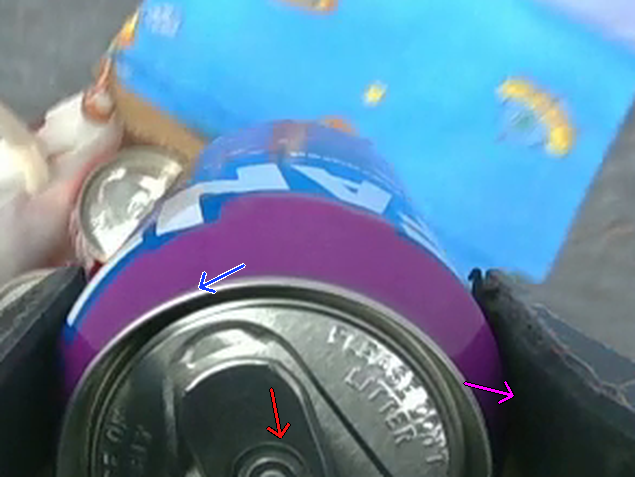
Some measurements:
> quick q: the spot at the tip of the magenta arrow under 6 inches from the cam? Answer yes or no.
yes
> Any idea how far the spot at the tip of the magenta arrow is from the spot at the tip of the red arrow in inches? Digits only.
1.4
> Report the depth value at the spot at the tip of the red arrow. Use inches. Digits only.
4.0
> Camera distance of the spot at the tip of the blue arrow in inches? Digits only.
3.9
